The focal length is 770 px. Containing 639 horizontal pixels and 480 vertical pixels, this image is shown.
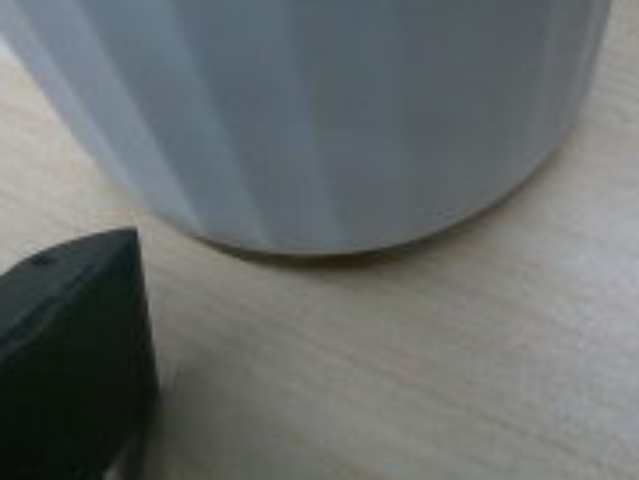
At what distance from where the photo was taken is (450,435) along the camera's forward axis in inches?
3.76

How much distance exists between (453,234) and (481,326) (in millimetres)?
15

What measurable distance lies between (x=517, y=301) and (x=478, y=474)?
0.024 m

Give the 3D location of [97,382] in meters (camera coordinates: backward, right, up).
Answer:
(-0.078, -0.020, -0.013)

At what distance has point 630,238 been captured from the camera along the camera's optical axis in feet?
0.344

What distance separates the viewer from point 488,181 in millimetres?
96

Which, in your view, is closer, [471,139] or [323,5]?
[323,5]

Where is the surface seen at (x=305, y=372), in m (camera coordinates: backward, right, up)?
(-0.103, -0.001, -0.017)

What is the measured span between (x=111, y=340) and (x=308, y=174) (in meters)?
0.026

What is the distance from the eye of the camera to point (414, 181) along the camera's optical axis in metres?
0.089

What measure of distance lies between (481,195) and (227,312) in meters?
0.038

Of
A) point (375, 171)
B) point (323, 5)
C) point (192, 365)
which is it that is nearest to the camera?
point (323, 5)

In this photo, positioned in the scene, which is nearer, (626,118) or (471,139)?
(471,139)

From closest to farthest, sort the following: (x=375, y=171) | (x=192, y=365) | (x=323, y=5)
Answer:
1. (x=323, y=5)
2. (x=375, y=171)
3. (x=192, y=365)

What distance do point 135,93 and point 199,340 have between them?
0.040m

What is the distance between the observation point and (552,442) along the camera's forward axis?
0.093m

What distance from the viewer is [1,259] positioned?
4.68 inches

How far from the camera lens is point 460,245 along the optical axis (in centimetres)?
10.8

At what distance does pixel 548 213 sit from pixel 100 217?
66 mm

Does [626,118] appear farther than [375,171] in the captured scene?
Yes

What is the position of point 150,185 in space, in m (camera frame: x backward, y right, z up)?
(-0.098, -0.020, 0.007)

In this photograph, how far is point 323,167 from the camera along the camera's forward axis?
8.4 cm

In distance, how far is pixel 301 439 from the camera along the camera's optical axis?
3.88 inches
